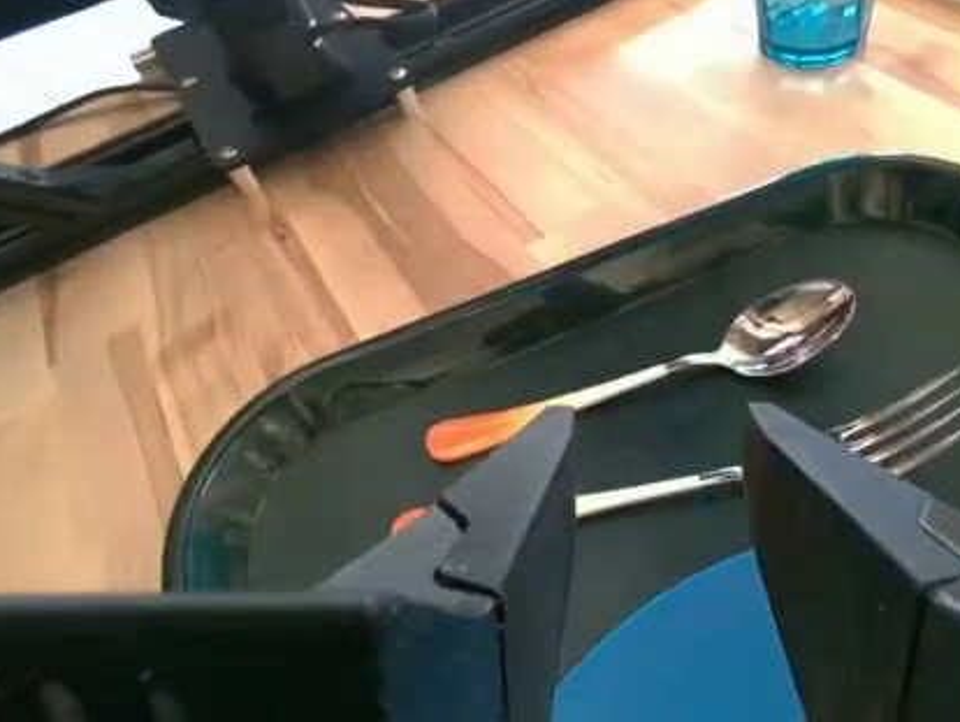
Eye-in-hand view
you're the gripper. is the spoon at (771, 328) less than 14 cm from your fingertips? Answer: no
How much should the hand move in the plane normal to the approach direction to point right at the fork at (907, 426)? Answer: Shift 10 cm to the right and 8 cm down.
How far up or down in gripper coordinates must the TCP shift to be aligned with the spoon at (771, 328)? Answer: The gripper should go 6 cm down.
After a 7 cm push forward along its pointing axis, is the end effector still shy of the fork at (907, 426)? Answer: yes
